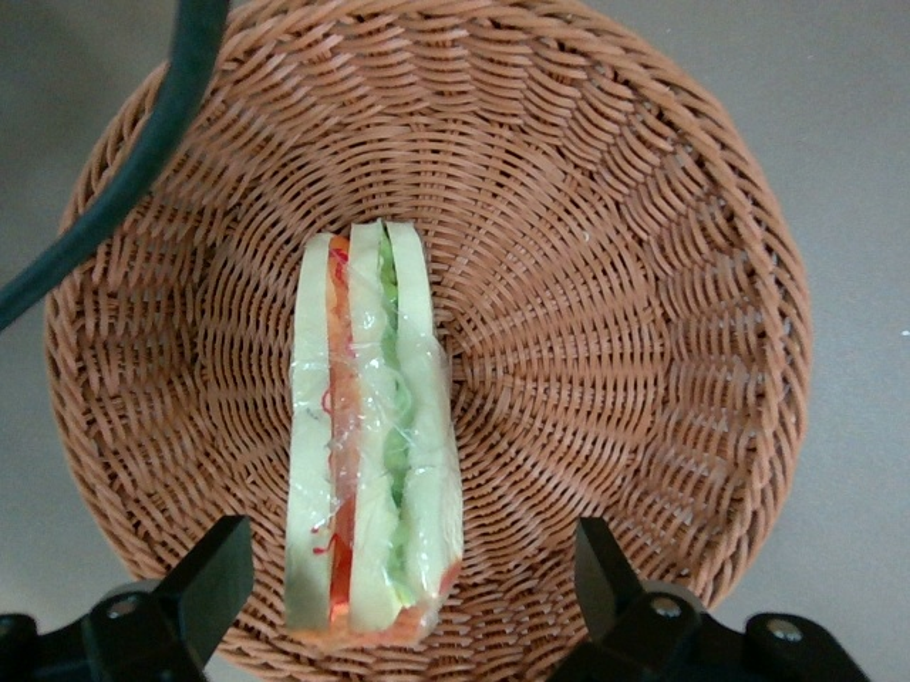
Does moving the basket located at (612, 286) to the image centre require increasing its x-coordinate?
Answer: no
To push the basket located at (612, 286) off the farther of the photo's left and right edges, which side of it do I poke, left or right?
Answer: right
